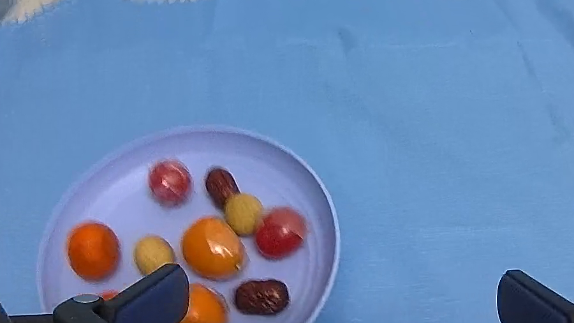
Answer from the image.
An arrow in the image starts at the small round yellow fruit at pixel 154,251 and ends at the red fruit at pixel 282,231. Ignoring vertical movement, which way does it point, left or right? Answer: Right.
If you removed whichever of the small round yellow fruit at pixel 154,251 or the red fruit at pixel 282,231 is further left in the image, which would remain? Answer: The red fruit.
